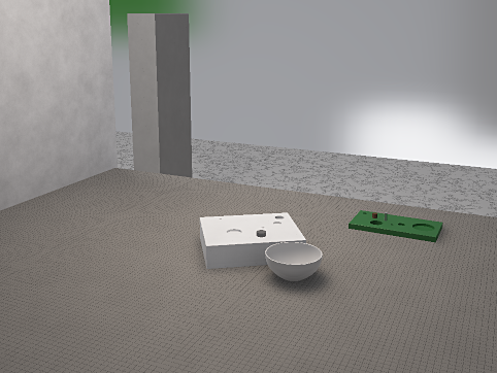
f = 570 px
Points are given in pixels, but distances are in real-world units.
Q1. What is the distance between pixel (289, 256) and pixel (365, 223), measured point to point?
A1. 25.3 centimeters

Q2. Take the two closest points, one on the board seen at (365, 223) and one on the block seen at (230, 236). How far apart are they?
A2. 13.0 centimeters

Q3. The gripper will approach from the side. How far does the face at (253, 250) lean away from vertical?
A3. 0 degrees

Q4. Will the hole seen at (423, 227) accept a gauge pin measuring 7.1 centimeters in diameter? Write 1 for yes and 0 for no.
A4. 0

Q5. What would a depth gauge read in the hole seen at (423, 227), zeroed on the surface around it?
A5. 0.5 centimeters

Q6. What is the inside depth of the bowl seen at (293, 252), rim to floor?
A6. 3.9 centimeters

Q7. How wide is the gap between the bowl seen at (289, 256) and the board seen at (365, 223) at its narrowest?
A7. 21.5 centimeters

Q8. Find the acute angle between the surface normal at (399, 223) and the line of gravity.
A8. 1 degree

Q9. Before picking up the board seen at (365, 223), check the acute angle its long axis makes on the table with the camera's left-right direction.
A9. 26 degrees

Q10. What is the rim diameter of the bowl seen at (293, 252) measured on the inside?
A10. 9.2 centimeters

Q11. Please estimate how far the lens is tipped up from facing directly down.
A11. 73 degrees

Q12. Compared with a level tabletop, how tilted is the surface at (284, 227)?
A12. 1 degree

